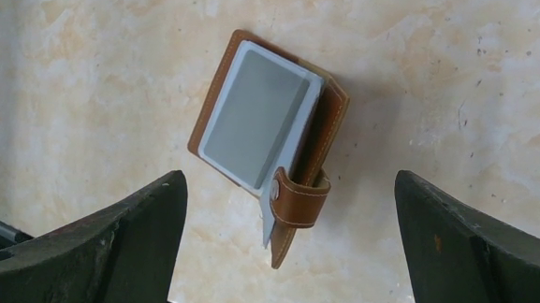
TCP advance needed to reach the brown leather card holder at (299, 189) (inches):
0.7
